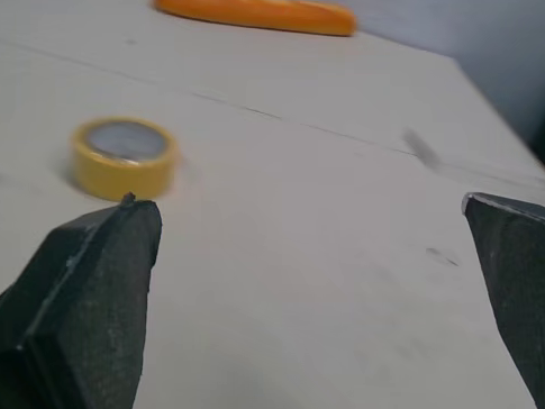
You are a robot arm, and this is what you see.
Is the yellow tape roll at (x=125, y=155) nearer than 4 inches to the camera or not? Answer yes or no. No
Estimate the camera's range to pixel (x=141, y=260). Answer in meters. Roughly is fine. Around 0.09 meters
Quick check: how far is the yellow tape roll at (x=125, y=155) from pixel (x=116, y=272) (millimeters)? Around 144 millimeters
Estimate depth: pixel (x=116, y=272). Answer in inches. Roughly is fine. Around 3 inches
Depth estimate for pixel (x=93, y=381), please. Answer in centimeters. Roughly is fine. Around 6 centimeters
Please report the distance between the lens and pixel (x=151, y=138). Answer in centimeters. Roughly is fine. Around 23 centimeters
